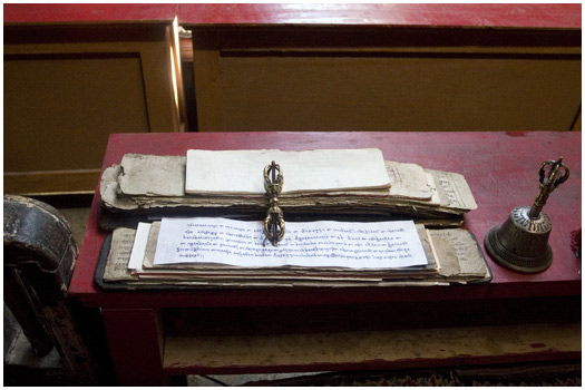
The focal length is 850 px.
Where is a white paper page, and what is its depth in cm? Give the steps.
Pixel: (292, 244)
Edges: (158, 242), (421, 246)
Size in the image = sqrt((421 - 158)**2 + (246 - 242)**2) = 263 px
Real size ~ 33.4 cm
Distance = focal length * real size / size in the image = 850 * 33.4 / 263 = 107.9 cm
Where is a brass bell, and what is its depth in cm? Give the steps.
Pixel: (527, 227)
Edges: (508, 267), (562, 157)
Size in the image = sqrt((562 - 508)**2 + (267 - 157)**2) = 123 px
Real size ~ 15.8 cm
Distance = focal length * real size / size in the image = 850 * 15.8 / 123 = 109.2 cm
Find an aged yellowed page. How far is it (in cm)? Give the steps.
Pixel: (292, 168)
Edges: (187, 171), (386, 171)
Size in the image = 386 - 187 = 199 px
Real size ~ 26.9 cm
Distance = focal length * real size / size in the image = 850 * 26.9 / 199 = 114.9 cm
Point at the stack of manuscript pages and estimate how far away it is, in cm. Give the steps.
Pixel: (286, 257)
Edges: (103, 254), (480, 254)
Size in the image = 480 - 103 = 377 px
Real size ~ 47.4 cm
Distance = focal length * real size / size in the image = 850 * 47.4 / 377 = 106.9 cm
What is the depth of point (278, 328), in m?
1.249
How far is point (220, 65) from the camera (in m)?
1.662
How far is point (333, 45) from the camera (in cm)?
165.9
